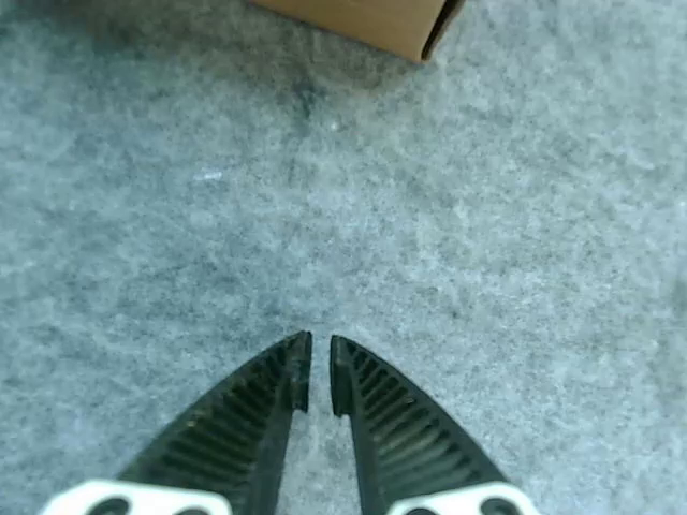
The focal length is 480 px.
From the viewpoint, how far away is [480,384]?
0.137 metres

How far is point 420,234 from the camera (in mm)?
140

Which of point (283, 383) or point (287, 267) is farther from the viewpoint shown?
point (287, 267)

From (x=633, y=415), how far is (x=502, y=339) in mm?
44

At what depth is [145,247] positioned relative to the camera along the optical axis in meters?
0.132

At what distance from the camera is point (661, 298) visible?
144mm

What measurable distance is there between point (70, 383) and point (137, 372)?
0.017 metres

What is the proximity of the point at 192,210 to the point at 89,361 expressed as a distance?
0.156ft

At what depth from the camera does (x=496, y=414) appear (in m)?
0.137

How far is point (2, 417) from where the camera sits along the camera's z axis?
4.87 inches

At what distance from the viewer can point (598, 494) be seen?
5.40 inches

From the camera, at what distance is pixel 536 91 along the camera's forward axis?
0.484 ft

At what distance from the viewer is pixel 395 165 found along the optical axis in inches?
5.55

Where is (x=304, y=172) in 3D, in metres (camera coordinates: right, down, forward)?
(-0.015, -0.025, 0.138)

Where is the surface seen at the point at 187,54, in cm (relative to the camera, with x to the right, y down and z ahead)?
(-4.8, -5.8, 13.9)

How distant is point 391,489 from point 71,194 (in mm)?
112

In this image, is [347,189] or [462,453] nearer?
[462,453]

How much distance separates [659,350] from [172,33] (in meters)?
0.169

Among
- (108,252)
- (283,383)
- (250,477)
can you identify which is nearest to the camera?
(250,477)

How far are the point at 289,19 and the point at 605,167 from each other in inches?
4.11

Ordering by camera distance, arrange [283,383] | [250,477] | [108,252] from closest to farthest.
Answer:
1. [250,477]
2. [283,383]
3. [108,252]

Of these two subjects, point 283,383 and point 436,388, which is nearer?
point 283,383

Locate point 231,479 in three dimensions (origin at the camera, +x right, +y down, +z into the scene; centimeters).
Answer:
(-2.0, 3.6, 7.9)
